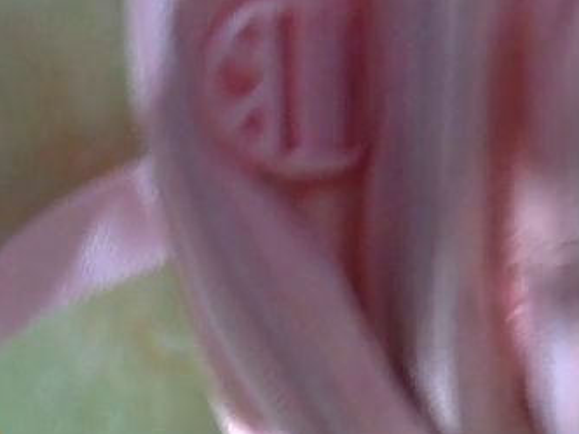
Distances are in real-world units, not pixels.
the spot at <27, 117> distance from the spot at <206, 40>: 5.1 cm
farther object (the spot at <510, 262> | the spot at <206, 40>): the spot at <510, 262>
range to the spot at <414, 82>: 12.3 cm
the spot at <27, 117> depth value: 14.4 cm
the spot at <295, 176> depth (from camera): 12.1 cm
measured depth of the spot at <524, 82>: 13.5 cm
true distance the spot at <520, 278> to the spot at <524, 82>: 3.9 cm
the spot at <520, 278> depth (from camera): 13.3 cm
